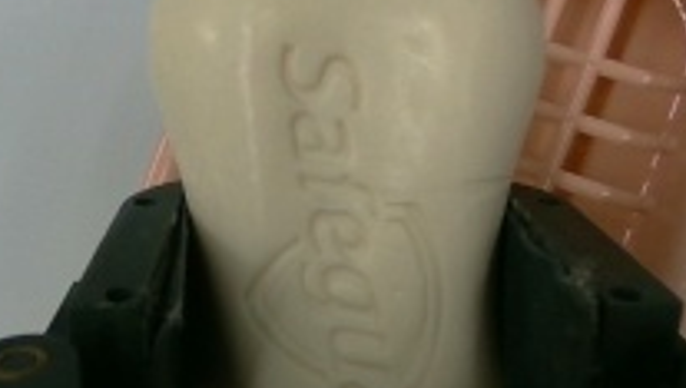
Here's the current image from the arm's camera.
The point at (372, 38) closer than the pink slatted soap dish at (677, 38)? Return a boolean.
True
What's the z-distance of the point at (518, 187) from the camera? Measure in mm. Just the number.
100
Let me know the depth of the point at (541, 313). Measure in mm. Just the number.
80
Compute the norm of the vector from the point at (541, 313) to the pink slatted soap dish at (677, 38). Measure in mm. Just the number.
69
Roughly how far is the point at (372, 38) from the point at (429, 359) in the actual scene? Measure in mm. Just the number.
36
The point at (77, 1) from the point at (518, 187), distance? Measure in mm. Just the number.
116
